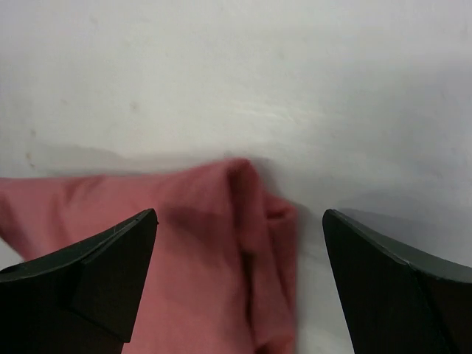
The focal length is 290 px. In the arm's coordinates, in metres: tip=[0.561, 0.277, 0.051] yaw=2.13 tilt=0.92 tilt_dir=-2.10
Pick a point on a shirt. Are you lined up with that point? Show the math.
Shirt: pixel (199, 250)
Spot straight below the gripper: (239, 216)
Offset right in the picture ~ -0.018 m
Offset up in the picture ~ -0.017 m
Picture right, in the arm's axes = (cos(yaw), sin(yaw)) = (cos(2.13), sin(2.13)) = (-0.531, 0.848)
Picture up, in the arm's axes = (-sin(yaw), cos(yaw)) = (-0.848, -0.531)
Move = offset right * picture right + offset up * picture up = -0.018 * (-0.531, 0.848) + (-0.017) * (-0.848, -0.531) = (0.024, -0.006) m
Target = tip + move = (0.561, 0.277) + (0.024, -0.006) = (0.585, 0.271) m
Distance to move = sqrt(0.024**2 + (-0.006)**2) = 0.025 m
Lined up (within 0.02 m)? 0.025 >= 0.02, so no
